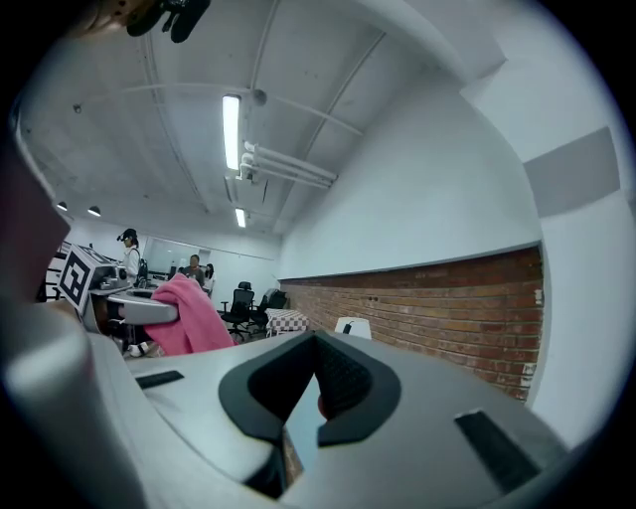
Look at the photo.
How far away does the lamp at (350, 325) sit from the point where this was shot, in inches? 23in.
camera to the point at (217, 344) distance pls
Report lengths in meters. 0.16m.
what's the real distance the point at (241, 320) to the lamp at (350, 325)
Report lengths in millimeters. 2788mm.
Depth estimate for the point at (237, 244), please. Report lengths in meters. 4.56m.
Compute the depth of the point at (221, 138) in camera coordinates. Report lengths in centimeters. 182cm.
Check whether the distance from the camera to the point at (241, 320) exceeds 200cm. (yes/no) Yes.
